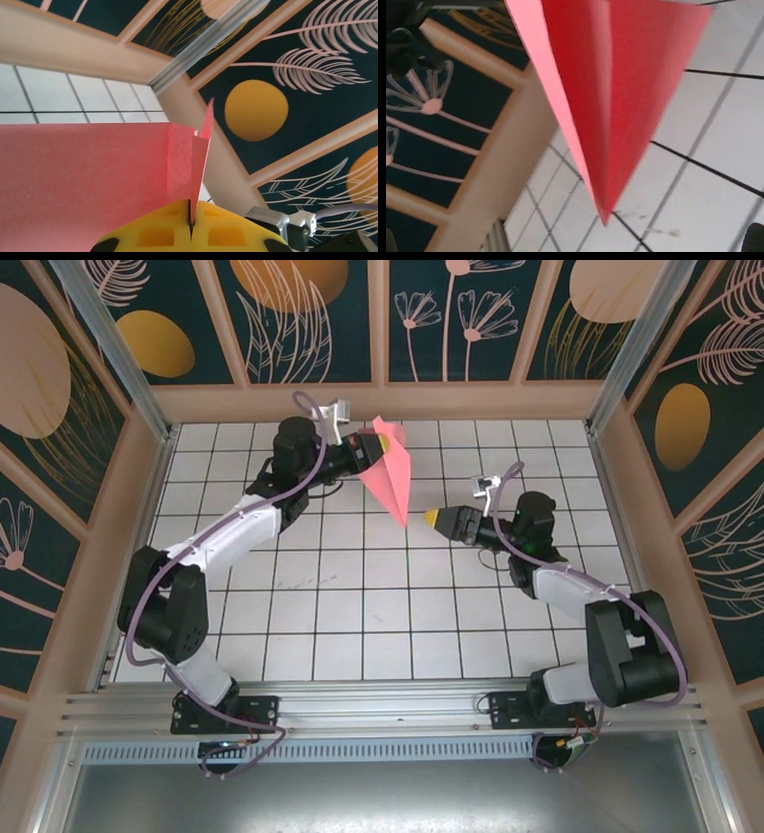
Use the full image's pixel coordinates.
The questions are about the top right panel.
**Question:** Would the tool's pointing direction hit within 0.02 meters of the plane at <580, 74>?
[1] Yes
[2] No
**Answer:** 2

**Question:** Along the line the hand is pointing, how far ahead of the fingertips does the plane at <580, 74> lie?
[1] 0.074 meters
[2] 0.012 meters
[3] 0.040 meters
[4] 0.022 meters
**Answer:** 4

